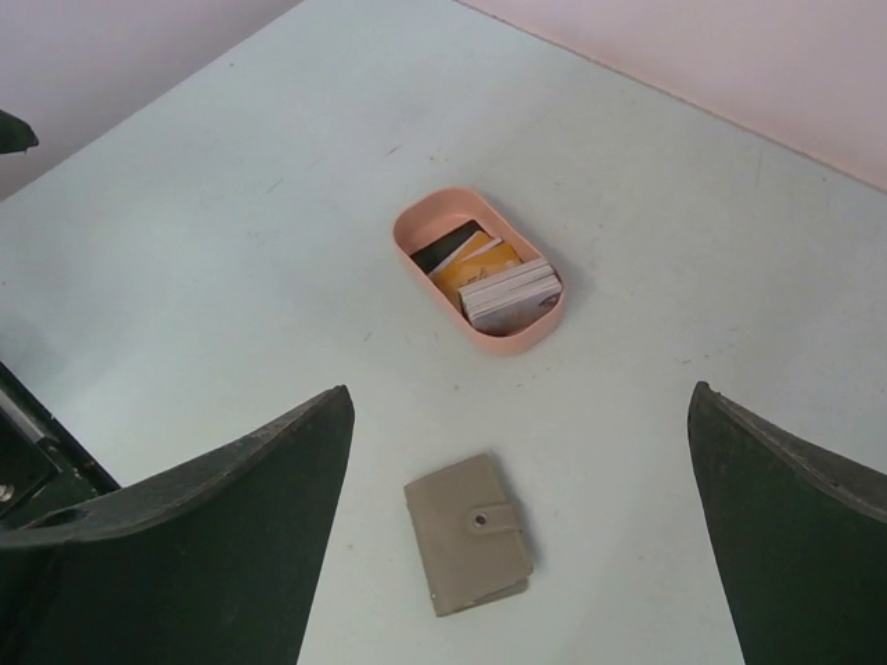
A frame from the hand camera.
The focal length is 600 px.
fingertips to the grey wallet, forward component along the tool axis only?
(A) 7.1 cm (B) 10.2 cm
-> (A)
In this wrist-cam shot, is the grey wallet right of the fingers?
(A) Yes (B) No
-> (B)
